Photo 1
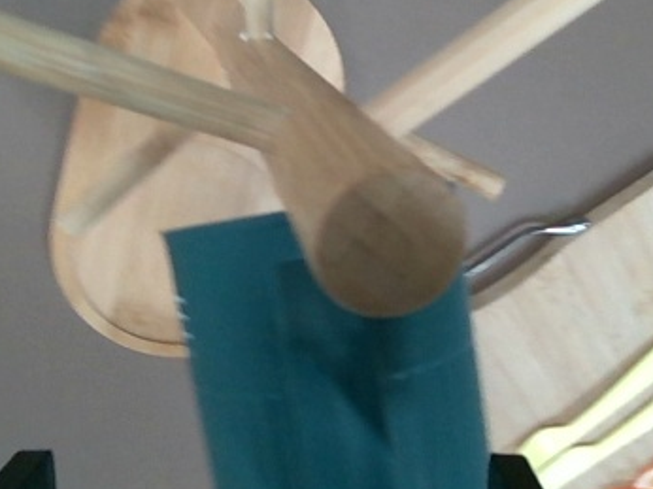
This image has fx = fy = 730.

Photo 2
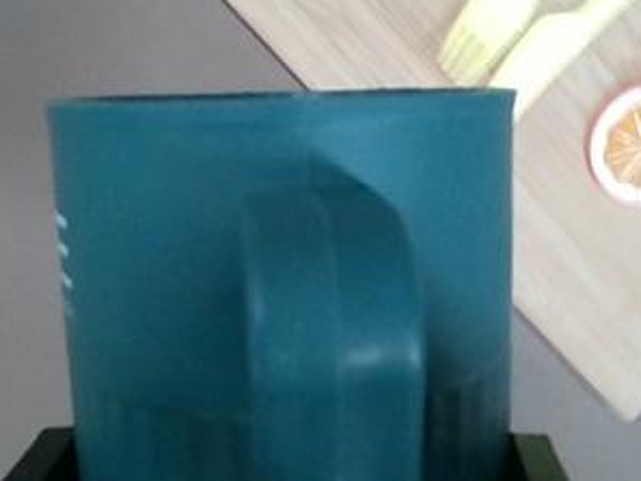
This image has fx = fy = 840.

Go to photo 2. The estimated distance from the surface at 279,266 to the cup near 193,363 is 25 mm.
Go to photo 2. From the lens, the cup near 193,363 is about 112 mm away.
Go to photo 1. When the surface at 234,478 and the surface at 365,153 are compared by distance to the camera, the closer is the surface at 365,153.
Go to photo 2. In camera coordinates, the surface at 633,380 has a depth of 429 mm.
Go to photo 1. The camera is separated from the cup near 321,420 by 156 mm.
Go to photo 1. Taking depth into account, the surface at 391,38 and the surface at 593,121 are 135 mm apart.
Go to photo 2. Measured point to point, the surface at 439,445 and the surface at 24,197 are 295 mm apart.
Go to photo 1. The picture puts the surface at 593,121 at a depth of 431 mm.
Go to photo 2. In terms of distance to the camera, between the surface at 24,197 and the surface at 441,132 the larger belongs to the surface at 24,197.
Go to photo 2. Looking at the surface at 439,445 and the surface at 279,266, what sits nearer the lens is the surface at 279,266.
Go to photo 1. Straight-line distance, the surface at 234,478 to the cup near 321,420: 31 mm.
